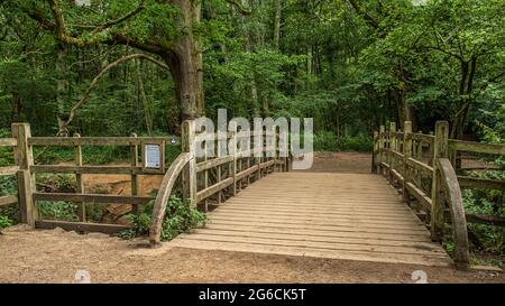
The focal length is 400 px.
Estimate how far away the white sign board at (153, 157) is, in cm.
591.0
